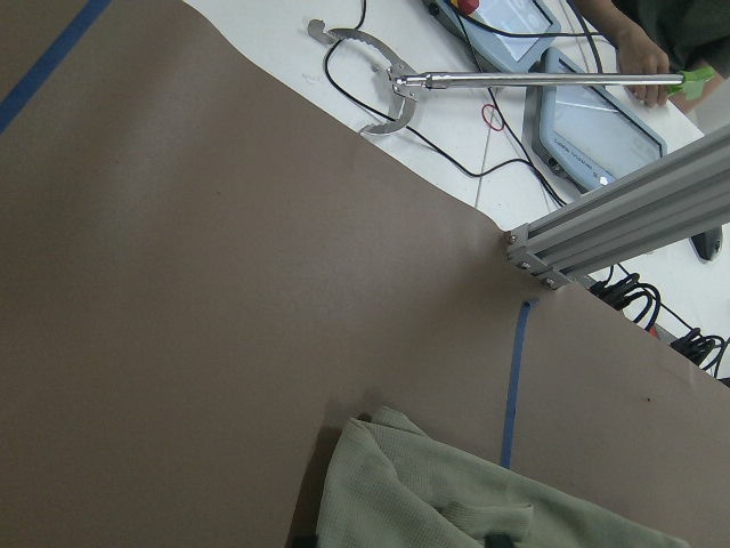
Where in the image do you see an aluminium post, and how far from the camera (in cm)?
(617, 217), 40.1 cm
which is nearer, pixel (207, 399) or pixel (96, 497)
Pixel (96, 497).
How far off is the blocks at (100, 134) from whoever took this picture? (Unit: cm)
I can't see the blocks here.
